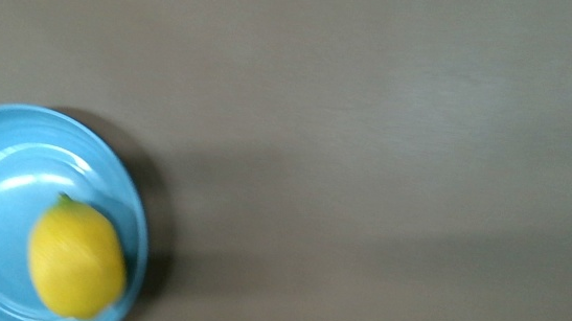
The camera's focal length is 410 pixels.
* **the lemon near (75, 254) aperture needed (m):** 0.079
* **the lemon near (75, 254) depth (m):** 0.280
